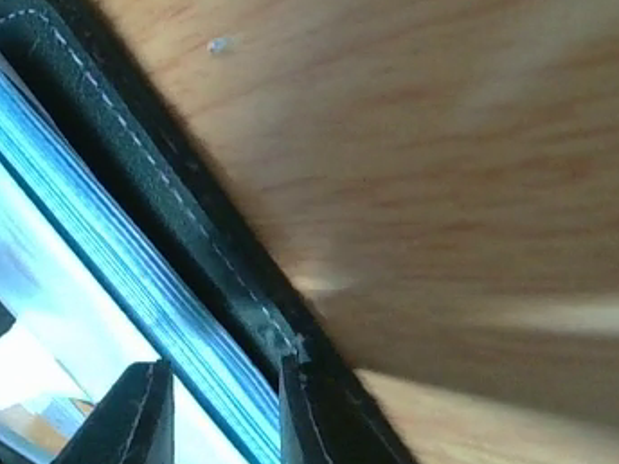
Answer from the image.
Straight-line distance, the cover @ [101, 101] to the point at [290, 258]: 3 cm.
Straight-line distance, the point at [351, 286] to the point at [360, 171]: 2 cm.
Straight-line distance, the point at [594, 389] to the point at [393, 326]: 2 cm.
From where the picture was taken, the cover @ [101, 101] is about 8 cm away.
Looking through the camera, the point at [522, 369] is about 8 cm away.
The depth of the point at [360, 171] is 7 cm.
Along the camera's viewing axis, the point at [450, 328] is 8 cm out.
The picture puts the point at [393, 326] at a depth of 9 cm.
